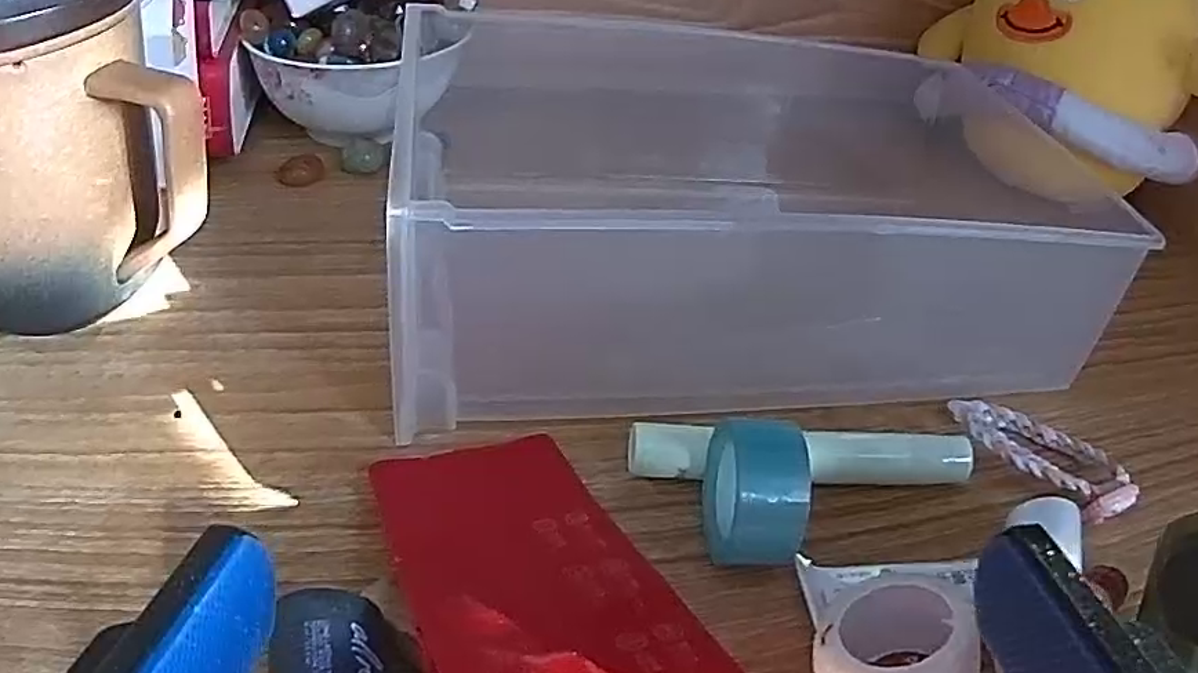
In top-left-origin pixel coordinates, would checking whether the y of the blue tape roll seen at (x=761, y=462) exceeds the y of the brown mug return true?
=> Yes
The yellow chick plush never gets reached by a sideways scan starting at the image centre if the scan goes which way, left or right?
=> Left
Sorting the blue tape roll and the brown mug by pixel row counted from the top, smallest first, which ends up first in the list: the brown mug or the blue tape roll?
=> The brown mug
Which direction, left or right, would the brown mug need to go to end up on the other side of the blue tape roll as seen by the camera?
=> Right
To list the yellow chick plush ahead of the blue tape roll when naming things across the image from one edge to the other, which edge, left or right, do you begin at?
=> Right
